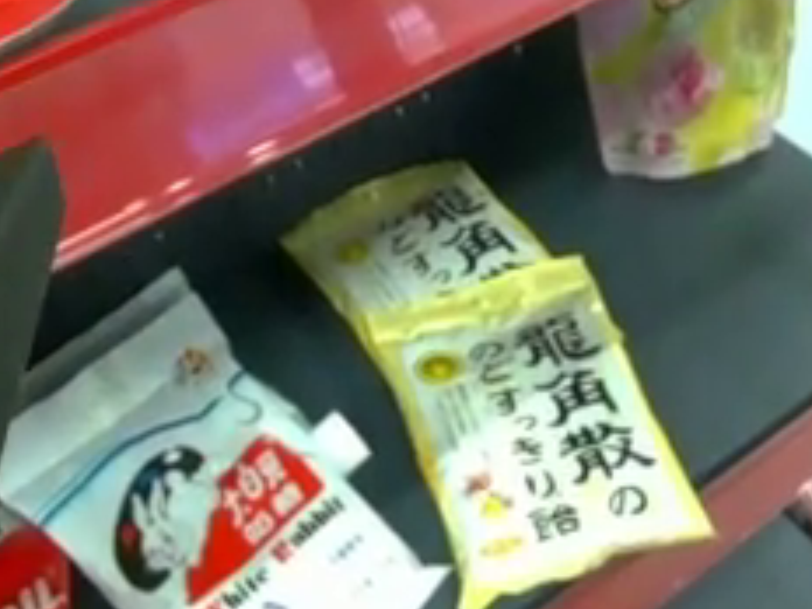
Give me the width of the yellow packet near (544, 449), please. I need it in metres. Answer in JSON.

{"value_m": 0.125}

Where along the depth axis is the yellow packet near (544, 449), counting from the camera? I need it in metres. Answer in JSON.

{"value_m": 0.606}

